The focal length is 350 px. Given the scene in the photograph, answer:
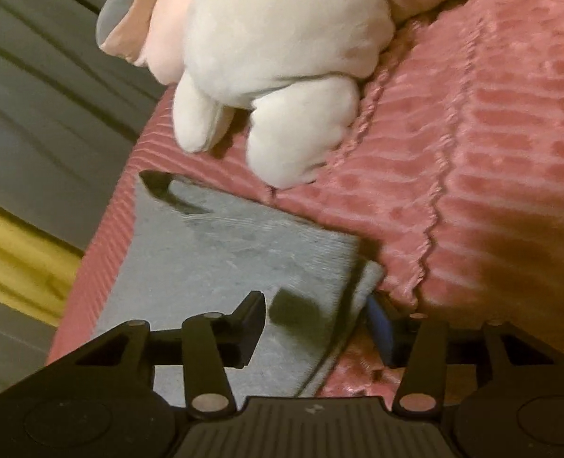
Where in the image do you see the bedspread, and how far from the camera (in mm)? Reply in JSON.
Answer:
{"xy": [522, 181], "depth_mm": 130}

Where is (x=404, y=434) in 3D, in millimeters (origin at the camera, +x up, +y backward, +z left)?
(-34, -48, -19)

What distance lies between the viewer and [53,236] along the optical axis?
1.196 metres

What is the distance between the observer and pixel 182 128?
29.1 cm

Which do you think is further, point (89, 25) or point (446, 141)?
point (89, 25)

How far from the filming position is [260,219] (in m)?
0.205

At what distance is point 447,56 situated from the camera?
0.181 metres

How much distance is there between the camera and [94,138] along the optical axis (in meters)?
1.255

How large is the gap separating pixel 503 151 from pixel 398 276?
0.266 ft

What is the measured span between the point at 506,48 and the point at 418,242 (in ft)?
0.433

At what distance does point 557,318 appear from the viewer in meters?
0.102

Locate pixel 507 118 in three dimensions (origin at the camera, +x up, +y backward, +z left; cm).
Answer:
(5.6, -14.4, -11.4)

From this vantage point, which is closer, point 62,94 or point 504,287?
point 504,287

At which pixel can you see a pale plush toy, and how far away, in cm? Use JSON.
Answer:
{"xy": [291, 40], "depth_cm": 17.9}

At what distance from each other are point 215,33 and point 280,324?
17.5cm

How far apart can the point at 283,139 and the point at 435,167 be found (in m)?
0.095

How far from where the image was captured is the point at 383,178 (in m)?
0.187

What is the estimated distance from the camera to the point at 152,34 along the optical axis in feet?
1.298

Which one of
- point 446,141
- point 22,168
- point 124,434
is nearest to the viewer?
point 124,434
